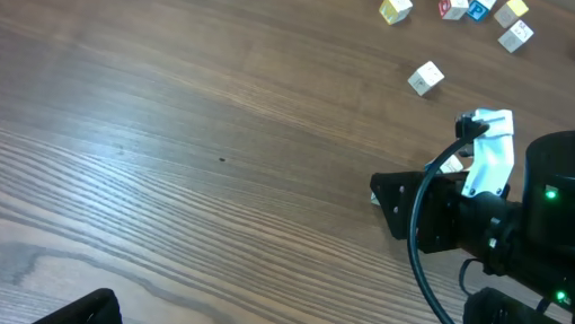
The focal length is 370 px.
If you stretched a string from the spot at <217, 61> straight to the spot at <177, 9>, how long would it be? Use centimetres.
9.3 cm.
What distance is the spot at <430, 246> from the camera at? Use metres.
0.318 m.
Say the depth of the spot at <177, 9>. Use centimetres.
50.3 cm.
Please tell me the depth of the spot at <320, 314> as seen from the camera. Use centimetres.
40.7 cm.
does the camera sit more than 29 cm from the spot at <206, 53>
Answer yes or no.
Yes.
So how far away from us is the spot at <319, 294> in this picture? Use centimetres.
41.4 cm.
